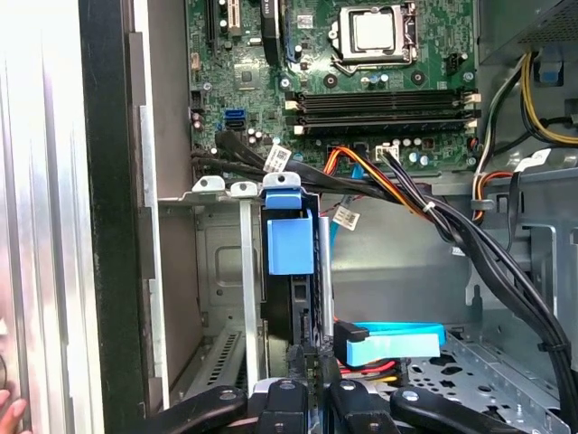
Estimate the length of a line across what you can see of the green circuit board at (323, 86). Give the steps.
Actual size ≈ 24.4 cm
Opposite edges: (191, 86), (474, 86)
Apparent size = 474 − 191 = 283 px
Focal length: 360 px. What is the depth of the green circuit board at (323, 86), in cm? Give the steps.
Distance = focal length × actual size / apparent size = 360 × 24.4 / 283 = 31.0 cm
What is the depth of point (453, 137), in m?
0.31
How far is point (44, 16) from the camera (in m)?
0.32
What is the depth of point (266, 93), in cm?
30.5
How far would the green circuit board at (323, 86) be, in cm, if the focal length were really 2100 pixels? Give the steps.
Distance = focal length × actual size / apparent size = 2100 × 24.4 / 283 = 181.1 cm
